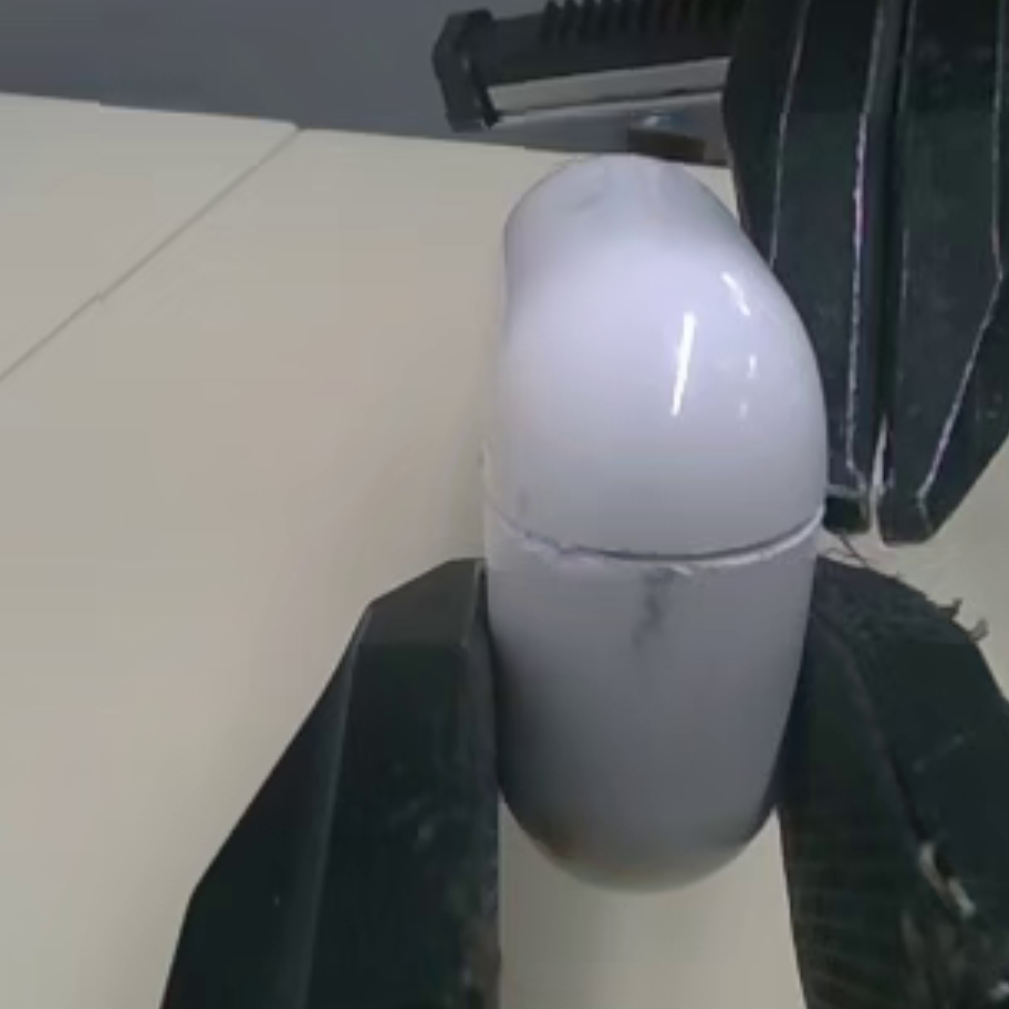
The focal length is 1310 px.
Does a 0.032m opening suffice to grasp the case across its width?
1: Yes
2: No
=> 1
